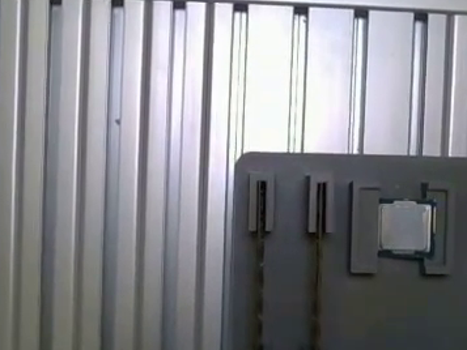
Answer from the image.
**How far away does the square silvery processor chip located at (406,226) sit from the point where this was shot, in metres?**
The depth is 0.322 metres.

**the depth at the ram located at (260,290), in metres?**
It's roughly 0.328 metres from the lens.

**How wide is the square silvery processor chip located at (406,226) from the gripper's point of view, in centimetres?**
Around 3.3 centimetres across.

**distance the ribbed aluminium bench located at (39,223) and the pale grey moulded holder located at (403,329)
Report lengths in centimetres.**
~24.4 centimetres

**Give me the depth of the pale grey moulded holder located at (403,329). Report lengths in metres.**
Depth: 0.332 metres.

